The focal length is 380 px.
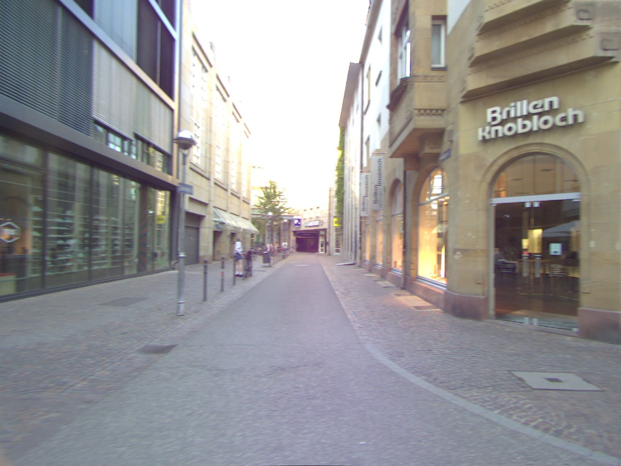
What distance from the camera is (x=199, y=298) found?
9.84 meters

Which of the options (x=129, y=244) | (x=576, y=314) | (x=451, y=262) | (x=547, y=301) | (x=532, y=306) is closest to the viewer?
(x=576, y=314)

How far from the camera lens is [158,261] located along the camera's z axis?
60.6 feet

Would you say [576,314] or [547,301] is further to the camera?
[547,301]

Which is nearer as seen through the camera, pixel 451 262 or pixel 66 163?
pixel 451 262

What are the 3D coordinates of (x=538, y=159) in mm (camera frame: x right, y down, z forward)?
(4806, -1489, 8038)

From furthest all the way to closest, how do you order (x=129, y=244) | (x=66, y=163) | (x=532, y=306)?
(x=129, y=244) → (x=66, y=163) → (x=532, y=306)

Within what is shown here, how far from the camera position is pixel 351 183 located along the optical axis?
2889 centimetres

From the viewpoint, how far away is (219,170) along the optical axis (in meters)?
29.5

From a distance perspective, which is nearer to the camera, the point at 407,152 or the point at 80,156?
the point at 407,152

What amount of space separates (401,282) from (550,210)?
475 inches

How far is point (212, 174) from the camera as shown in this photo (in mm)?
26603

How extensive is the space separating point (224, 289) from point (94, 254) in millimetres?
6878

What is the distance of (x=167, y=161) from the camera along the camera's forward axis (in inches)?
719

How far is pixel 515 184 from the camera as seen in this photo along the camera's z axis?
36.7ft

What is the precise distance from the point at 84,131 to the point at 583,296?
1304cm

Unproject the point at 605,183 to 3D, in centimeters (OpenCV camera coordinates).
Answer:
(461, -75, 597)

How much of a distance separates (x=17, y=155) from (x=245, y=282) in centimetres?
748

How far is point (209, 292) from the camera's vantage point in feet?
36.5

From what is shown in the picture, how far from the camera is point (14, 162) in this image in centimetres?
898

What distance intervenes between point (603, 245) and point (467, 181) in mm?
2449

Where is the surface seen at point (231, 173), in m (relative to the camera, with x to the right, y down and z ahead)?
(-7.07, -5.11, 34.10)

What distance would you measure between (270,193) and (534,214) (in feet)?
100
